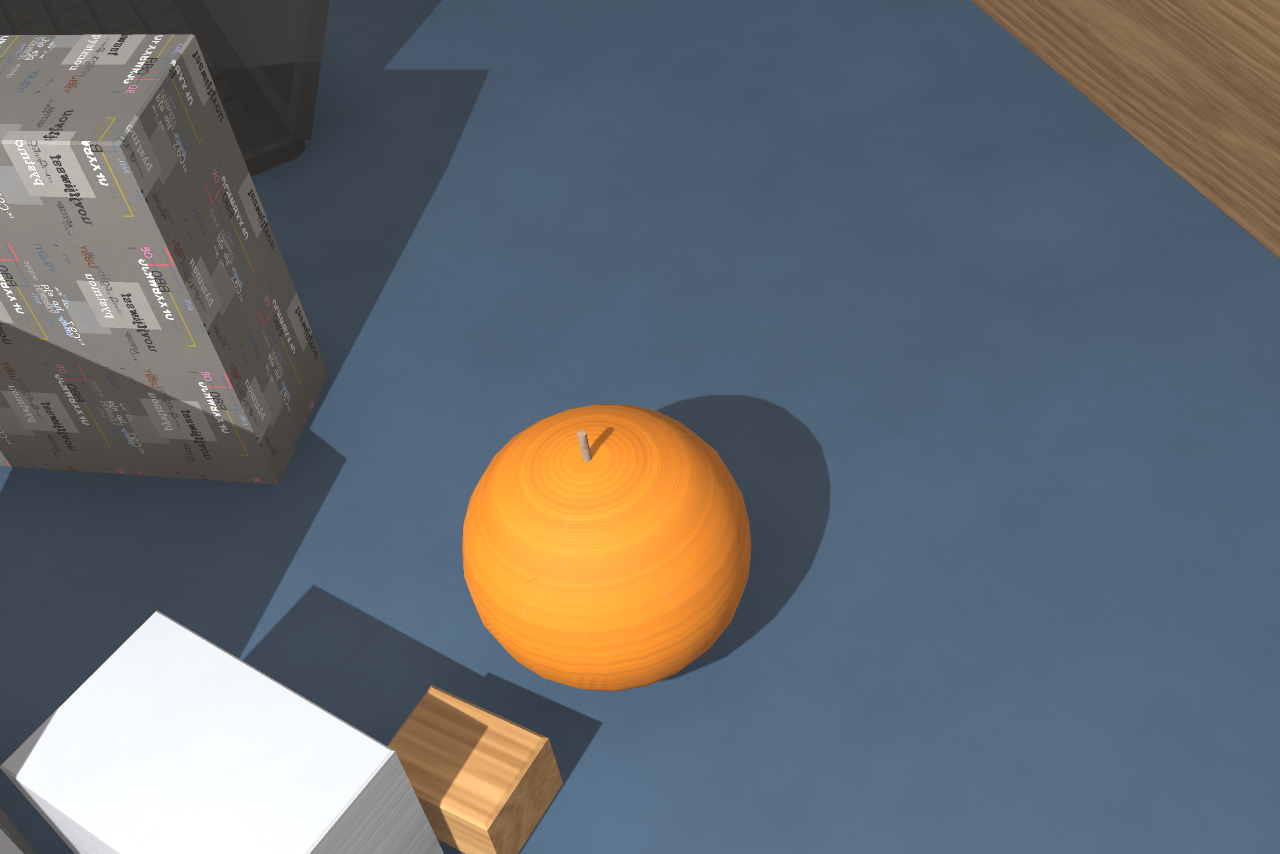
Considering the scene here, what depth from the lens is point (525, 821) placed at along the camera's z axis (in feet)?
1.313

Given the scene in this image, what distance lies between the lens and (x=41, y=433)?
0.512 meters

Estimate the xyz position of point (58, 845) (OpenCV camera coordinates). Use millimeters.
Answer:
(-168, 121, 423)

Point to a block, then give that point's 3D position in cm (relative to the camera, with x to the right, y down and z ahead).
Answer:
[476,773], at (-4.4, 9.3, 39.1)

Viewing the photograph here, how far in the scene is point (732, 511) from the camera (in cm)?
40.5

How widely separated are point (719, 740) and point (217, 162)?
234 millimetres

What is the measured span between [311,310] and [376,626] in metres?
0.160

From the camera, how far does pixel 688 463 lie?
1.313ft

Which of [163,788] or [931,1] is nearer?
[163,788]

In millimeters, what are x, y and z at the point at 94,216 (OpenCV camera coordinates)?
(-159, -61, 425)

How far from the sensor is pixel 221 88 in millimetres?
663

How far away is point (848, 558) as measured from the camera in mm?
458

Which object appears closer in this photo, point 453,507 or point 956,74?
point 453,507

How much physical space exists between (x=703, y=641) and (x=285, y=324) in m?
0.198

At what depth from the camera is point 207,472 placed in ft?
1.675

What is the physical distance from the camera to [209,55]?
0.685m

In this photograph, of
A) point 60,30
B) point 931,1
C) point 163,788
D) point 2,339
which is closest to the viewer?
point 163,788
